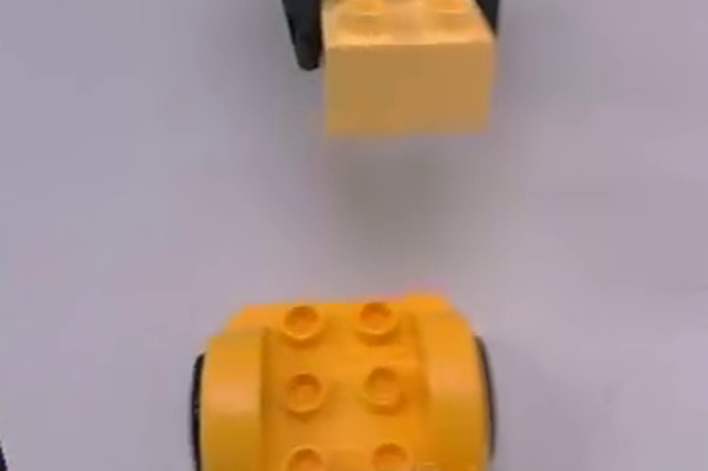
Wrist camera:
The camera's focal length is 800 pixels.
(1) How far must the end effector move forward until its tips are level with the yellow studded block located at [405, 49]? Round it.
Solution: 7 centimetres.
